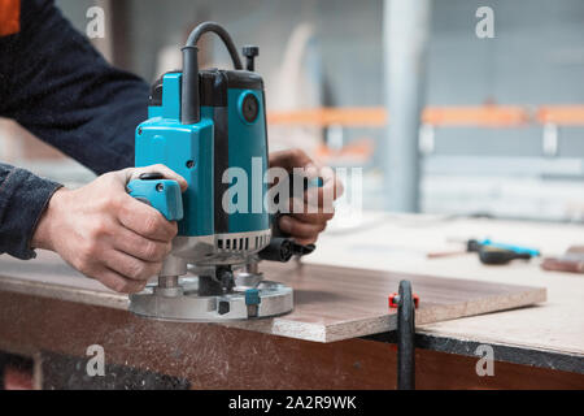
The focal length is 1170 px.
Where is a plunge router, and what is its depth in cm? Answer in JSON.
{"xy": [203, 157], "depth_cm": 120.8}
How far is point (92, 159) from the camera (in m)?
1.637
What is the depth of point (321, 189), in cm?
147.5
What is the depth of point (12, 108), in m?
1.670
